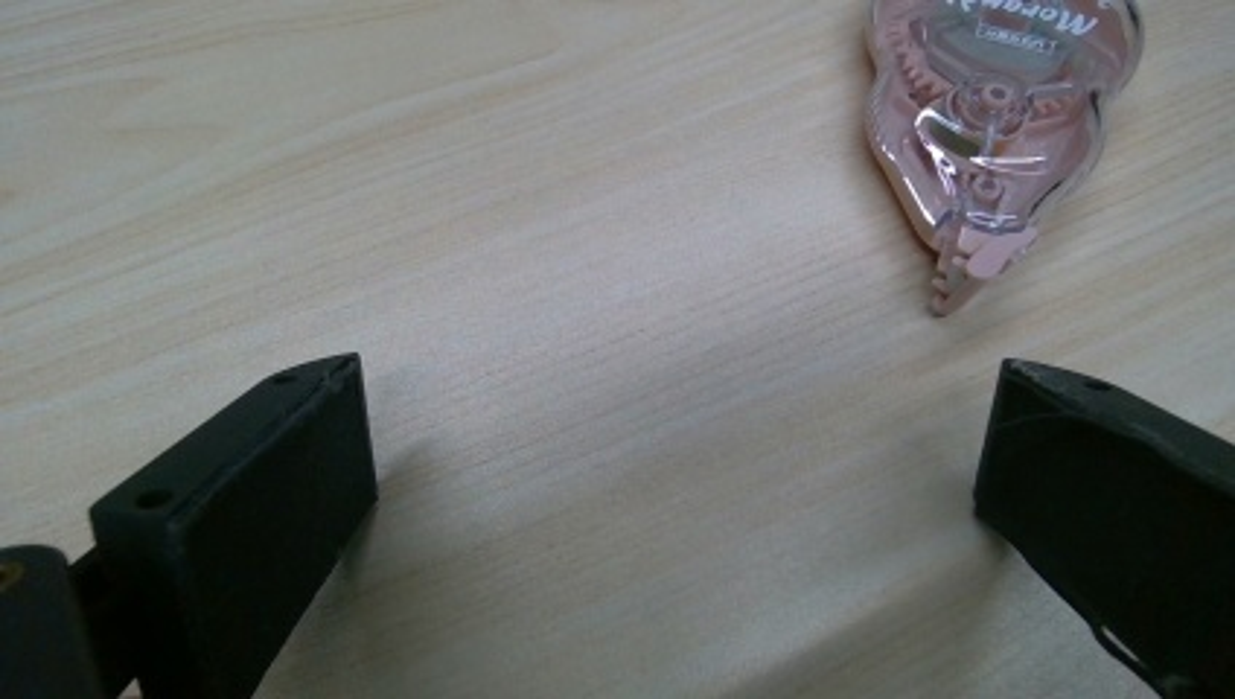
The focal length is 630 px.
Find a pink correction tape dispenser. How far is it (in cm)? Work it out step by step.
Location: (1006, 71)
Edge pixels: (878, 157), (1096, 157)
Size in the image = 1096 - 878 = 218 px
Physical size ≈ 4.0 cm
Depth = focal length · physical size / size in the image = 630 · 4.0 / 218 = 11.6 cm
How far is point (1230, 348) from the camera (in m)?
0.106
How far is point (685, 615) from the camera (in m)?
0.089
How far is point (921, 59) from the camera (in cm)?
12.5
